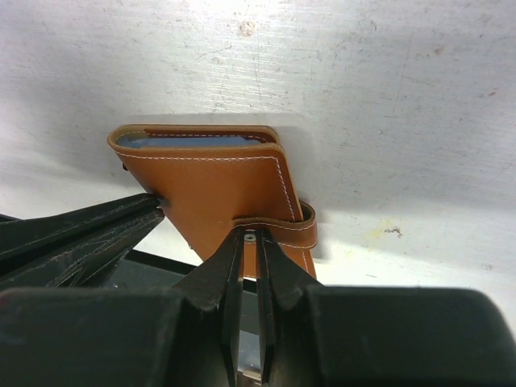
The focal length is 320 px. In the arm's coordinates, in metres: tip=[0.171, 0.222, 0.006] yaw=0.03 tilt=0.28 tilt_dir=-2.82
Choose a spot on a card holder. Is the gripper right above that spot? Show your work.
Card holder: at (219, 185)
Going straight down, the gripper lands at: (258, 205)
Error right in the image ≈ -0.013 m
Error up in the image ≈ 0.029 m
Image right, in the arm's axes = (cos(yaw), sin(yaw)) = (cos(0.03), sin(0.03)) = (1.000, 0.030)
Image up, in the arm's axes = (-sin(yaw), cos(yaw)) = (-0.030, 1.000)
Move = error right × image right + error up × image up = -0.013 × (1.000, 0.030) + 0.029 × (-0.030, 1.000) = (-0.014, 0.029) m
Target = tip + move = (0.171, 0.222) + (-0.014, 0.029) = (0.157, 0.251) m
Distance to move = √((-0.014)² + 0.029²) = 0.032 m
Lined up (within 0.02 m)? 0.032 ≥ 0.02, so no
